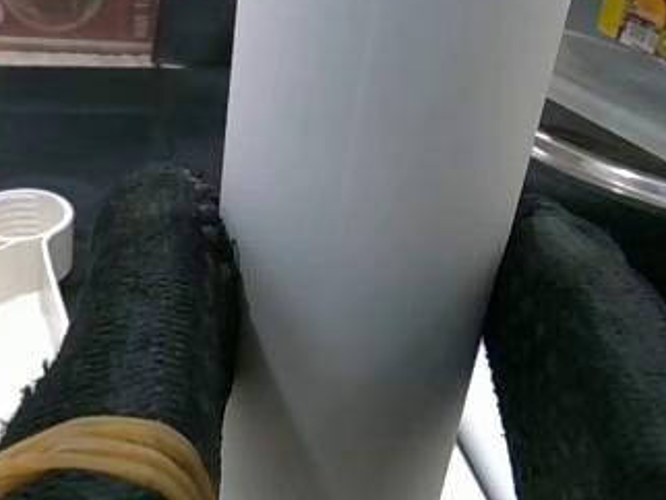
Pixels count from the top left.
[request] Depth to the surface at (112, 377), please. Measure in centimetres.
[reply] Around 6.1 centimetres.
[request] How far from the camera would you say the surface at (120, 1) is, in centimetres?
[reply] Looks like 68.1 centimetres.
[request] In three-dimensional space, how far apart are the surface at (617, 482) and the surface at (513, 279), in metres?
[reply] Estimated: 0.026 metres.
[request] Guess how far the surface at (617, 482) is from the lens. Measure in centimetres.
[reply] Estimated at 6.3 centimetres.
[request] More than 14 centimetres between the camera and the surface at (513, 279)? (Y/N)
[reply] N
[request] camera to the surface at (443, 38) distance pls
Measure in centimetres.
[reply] Its depth is about 6.9 centimetres.
